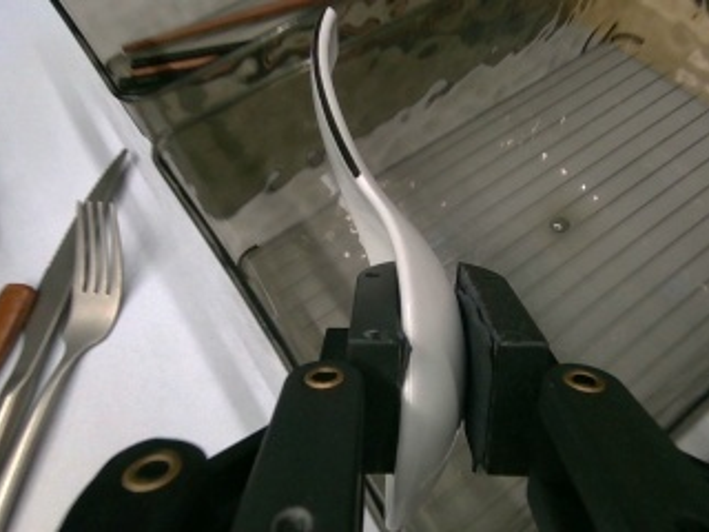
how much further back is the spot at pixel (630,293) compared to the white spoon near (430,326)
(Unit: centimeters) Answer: 10.5 cm
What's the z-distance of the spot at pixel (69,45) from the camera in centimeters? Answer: 31.3 cm
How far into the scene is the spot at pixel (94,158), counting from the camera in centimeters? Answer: 26.2 cm
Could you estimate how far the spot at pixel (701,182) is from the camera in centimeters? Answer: 21.0 cm
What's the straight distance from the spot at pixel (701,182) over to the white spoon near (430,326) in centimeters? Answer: 19.9 cm
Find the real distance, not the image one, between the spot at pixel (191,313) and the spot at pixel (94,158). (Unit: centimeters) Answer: 11.6 cm
